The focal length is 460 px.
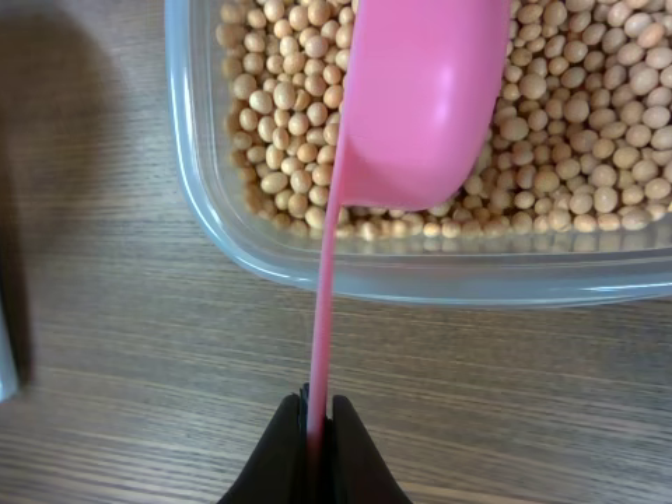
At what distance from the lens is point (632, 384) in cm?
17.3

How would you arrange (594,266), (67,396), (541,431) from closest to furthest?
1. (594,266)
2. (541,431)
3. (67,396)

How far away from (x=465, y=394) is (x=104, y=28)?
0.767 feet

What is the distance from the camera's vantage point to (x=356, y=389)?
0.660 ft

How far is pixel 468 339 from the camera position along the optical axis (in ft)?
0.61

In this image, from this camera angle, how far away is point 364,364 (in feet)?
0.65

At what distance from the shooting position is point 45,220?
0.23 m

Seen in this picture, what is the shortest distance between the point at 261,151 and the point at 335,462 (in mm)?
108

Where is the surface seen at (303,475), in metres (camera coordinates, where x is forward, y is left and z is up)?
(0.070, 0.005, -0.035)

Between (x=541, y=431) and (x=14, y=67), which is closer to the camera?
(x=541, y=431)

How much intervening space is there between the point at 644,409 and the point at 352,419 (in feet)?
0.49

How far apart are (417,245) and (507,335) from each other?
0.07 metres

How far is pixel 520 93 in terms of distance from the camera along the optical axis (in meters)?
0.14

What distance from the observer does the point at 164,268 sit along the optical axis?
0.717 ft

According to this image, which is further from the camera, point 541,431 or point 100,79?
point 100,79

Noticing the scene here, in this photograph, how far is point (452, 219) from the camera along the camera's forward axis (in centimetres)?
14.5

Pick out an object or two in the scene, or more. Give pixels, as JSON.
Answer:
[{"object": "clear plastic tub", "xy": [462, 273]}, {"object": "pink scoop", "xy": [420, 98]}]

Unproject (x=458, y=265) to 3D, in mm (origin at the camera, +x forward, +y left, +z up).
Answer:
(121, -32, -4)
